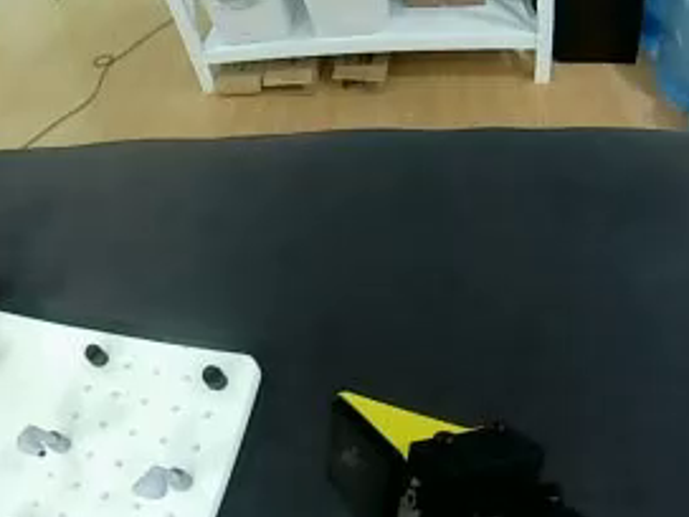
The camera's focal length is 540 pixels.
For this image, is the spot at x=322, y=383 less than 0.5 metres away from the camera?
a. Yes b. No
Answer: a
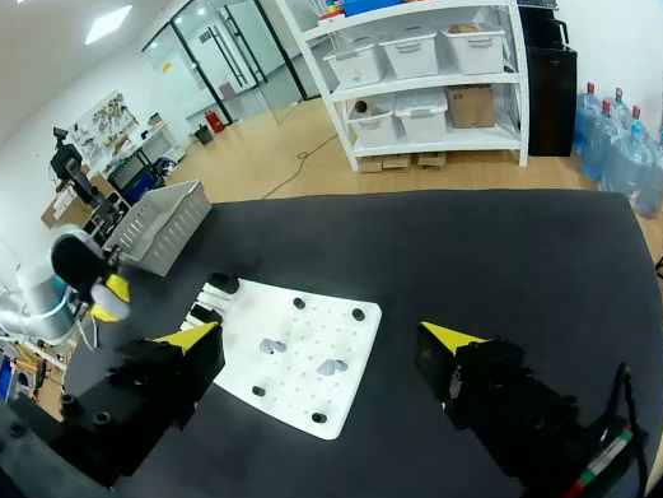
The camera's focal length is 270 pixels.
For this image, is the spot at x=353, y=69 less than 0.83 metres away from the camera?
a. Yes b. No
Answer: b
